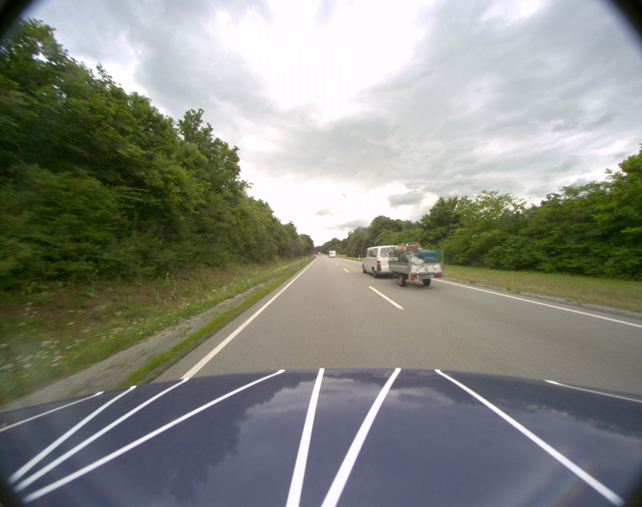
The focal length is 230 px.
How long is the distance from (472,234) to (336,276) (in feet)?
75.4

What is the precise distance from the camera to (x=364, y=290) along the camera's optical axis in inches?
388

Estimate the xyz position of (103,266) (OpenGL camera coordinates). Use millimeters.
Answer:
(-7251, -357, -7481)

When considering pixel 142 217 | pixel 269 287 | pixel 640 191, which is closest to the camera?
pixel 142 217

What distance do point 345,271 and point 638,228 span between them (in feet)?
63.0

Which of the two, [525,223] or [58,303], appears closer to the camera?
[58,303]

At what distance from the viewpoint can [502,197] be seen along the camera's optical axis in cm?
2461

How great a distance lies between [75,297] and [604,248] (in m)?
27.4

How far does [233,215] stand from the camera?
18804 millimetres

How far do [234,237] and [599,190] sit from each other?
94.3 feet

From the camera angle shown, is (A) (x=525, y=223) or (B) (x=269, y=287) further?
(A) (x=525, y=223)

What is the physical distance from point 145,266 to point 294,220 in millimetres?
60962

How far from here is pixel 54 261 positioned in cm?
588

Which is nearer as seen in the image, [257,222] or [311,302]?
[311,302]

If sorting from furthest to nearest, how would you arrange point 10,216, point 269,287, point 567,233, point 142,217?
point 567,233 → point 269,287 → point 142,217 → point 10,216

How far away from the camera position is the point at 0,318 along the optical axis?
469 cm

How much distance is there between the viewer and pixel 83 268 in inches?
251

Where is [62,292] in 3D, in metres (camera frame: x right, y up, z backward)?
(-7.00, -0.99, -6.08)

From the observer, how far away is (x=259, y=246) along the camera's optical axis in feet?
83.6

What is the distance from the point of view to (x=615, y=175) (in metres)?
15.1

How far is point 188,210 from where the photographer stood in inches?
385

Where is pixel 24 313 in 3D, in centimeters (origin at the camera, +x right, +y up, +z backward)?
(-668, -128, -506)

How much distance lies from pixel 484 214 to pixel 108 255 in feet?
105
